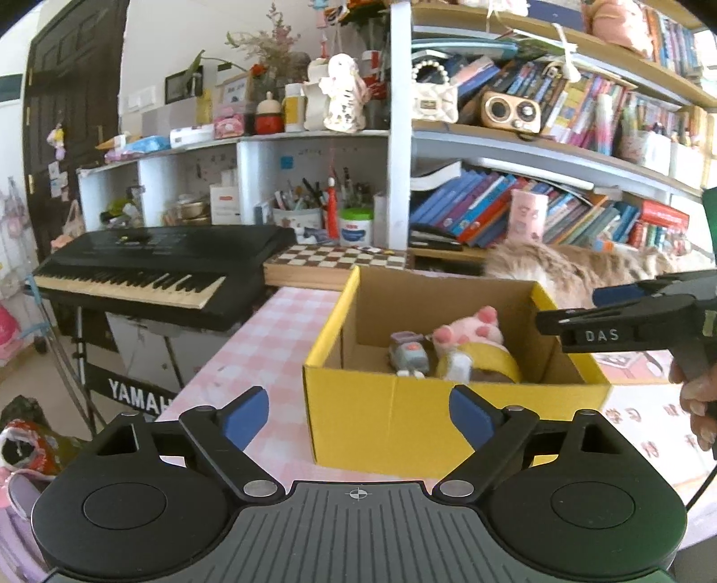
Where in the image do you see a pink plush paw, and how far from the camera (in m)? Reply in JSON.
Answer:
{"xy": [471, 332], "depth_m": 0.362}

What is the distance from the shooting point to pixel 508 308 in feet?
1.267

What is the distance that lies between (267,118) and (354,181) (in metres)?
0.316

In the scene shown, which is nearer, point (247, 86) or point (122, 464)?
point (122, 464)

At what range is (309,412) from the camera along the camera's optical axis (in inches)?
9.60

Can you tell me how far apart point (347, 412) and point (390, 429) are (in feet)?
0.115

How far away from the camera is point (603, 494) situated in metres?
0.047

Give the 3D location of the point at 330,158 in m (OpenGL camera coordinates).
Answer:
(-0.089, 0.439, -0.910)

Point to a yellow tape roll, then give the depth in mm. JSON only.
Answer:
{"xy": [493, 363], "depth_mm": 289}

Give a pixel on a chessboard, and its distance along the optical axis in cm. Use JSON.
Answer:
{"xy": [332, 265], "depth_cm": 60.4}

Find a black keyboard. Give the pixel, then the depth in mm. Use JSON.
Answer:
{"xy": [148, 269], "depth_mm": 652}

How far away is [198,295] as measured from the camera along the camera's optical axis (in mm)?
559

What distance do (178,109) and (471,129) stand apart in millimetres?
935

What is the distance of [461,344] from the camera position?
332mm

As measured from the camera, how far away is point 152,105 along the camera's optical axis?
36.01 inches

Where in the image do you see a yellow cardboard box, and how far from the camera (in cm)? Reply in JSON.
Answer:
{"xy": [403, 413], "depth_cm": 22.8}

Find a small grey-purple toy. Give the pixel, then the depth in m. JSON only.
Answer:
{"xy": [408, 354], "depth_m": 0.365}

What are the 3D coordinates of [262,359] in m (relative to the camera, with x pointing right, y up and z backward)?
(-0.126, -0.066, -0.416)

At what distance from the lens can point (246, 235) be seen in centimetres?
75.0

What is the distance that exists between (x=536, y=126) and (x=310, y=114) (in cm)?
47.1

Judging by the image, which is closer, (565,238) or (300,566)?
(300,566)

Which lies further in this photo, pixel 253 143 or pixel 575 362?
pixel 253 143

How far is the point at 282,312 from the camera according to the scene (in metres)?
0.534
